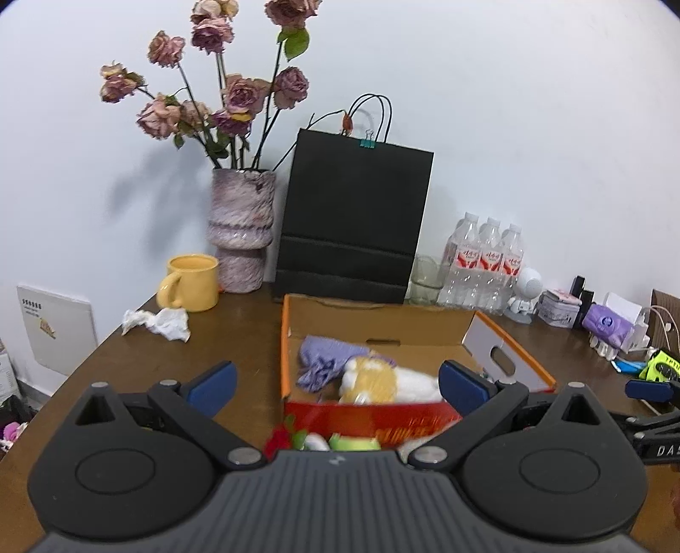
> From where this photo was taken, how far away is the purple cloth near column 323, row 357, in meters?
0.368 m or so.
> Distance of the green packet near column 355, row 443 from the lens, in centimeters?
It's 27.1 cm away.
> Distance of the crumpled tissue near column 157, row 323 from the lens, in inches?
I'd estimate 16.7 in.
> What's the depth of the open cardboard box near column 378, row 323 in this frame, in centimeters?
Estimated at 49.9 cm.
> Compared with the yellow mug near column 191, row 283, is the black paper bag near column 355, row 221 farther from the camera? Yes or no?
Yes.
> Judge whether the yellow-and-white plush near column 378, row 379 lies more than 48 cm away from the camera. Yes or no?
No.
